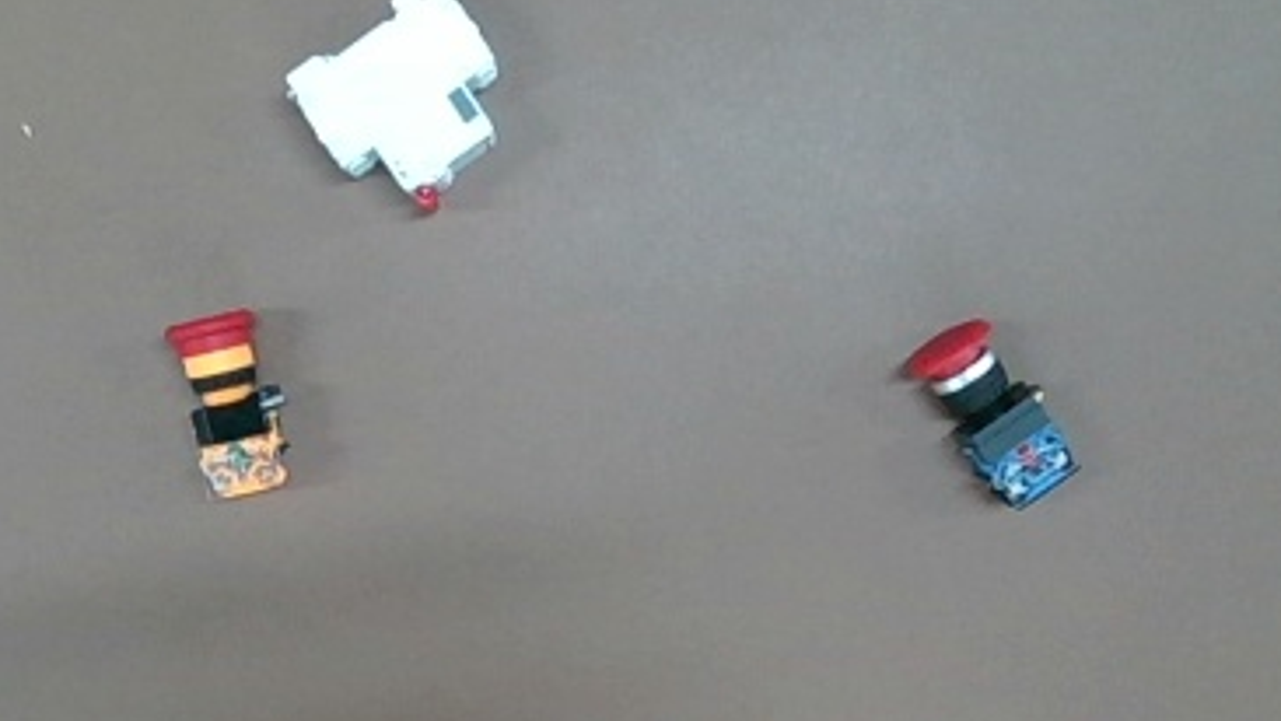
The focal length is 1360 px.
Filling the blank in 'the red push button at (999,411) is to the ___ of the orange-striped button at (232,404)', which word makes it false, right or left?
left
Reading the photo row by row from the top, which of the white breaker at (404,85) or the red push button at (999,411) would you reach first?
the white breaker
From the viewpoint of someone standing in front of the camera but facing toward the lens, on which side, right or left, does the red push button at (999,411) sit relative to the orange-striped button at (232,404)?
left
Which way should I slide the picture under the crop box to centre the white breaker at (404,85), left or right?
right
Which side border of the image, right or left, has more space between it and the white breaker at (404,85)?
right
